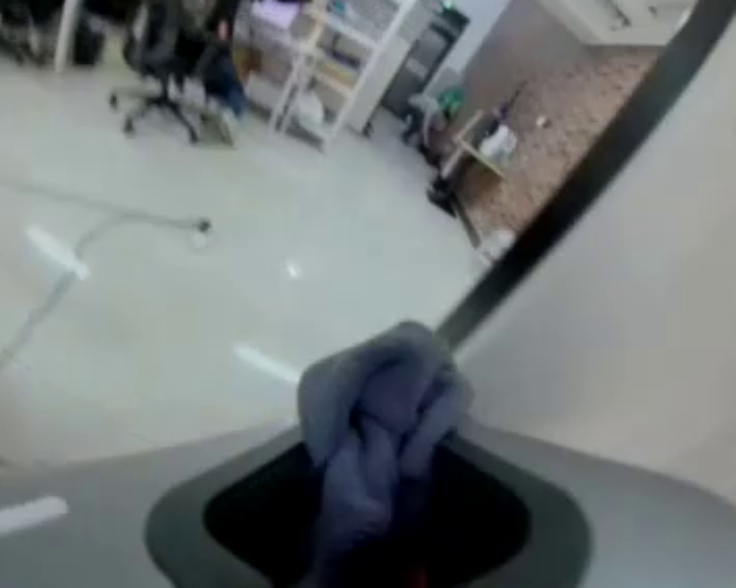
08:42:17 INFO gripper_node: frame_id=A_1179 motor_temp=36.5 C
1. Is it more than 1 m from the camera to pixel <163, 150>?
Yes
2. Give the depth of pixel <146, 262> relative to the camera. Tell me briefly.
It's about 1.1 m away.
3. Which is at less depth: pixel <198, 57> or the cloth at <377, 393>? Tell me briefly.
The cloth at <377, 393> is nearer the lens.
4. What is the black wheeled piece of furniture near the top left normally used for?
Sitting at a desk
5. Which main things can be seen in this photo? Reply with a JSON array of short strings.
["grey-blue cloth", "office chair", "white shelving unit", "cable on the floor", "shiny pale floor", "dark door"]
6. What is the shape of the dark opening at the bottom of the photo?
It is roughly a four-sided shape with rounded corners.
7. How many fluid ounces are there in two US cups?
16 US fluid ounces
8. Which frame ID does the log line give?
The log line gives the frame ID A_1179.
